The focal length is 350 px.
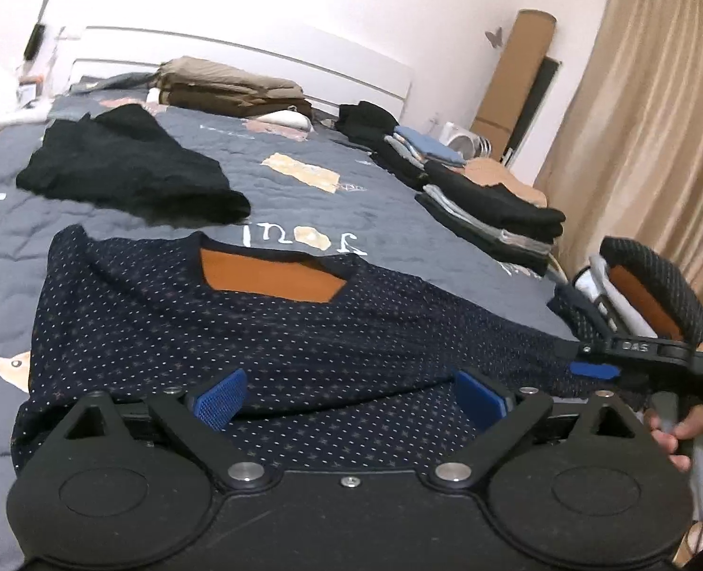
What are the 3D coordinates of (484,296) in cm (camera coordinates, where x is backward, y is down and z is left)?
(-54.9, 1.9, -21.8)

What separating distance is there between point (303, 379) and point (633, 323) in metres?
0.58

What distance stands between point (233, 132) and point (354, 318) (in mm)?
870

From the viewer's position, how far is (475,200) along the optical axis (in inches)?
30.80

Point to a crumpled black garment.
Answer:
[129,176]

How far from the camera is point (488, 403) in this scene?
10.3cm

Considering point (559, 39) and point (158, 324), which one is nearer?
point (158, 324)

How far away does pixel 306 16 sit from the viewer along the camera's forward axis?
1.32 meters

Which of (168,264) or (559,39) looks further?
(559,39)

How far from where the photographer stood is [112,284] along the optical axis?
23.5 centimetres

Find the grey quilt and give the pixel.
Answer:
(389, 200)

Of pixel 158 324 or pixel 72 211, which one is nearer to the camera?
pixel 158 324

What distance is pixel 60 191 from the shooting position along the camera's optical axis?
1.093 feet

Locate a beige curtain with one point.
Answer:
[648, 115]

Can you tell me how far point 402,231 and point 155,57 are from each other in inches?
54.52

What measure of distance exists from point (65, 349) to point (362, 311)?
0.27 m

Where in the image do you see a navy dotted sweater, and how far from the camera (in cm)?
(247, 332), 25.7 cm

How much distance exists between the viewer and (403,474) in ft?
0.20

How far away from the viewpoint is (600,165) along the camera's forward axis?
127.6 cm

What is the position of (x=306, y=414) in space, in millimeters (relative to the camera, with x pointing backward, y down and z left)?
(-233, 90, 31)

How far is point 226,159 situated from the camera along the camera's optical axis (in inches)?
27.83
